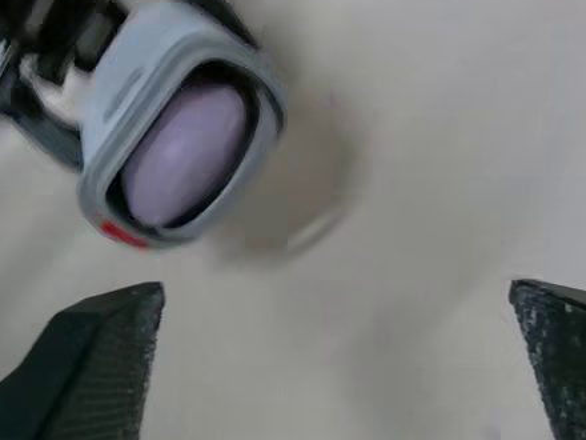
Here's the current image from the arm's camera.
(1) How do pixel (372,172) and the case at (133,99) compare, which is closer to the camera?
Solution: The case at (133,99) is nearer.
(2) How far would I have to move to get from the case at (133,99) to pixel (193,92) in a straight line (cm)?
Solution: approx 1.7 cm
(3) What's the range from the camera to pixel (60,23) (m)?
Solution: 0.194 m.
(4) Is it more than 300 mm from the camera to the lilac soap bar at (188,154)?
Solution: no
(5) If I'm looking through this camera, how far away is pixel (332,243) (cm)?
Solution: Depth: 19.5 cm.
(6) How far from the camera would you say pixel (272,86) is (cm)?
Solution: Roughly 16.1 cm from the viewpoint.
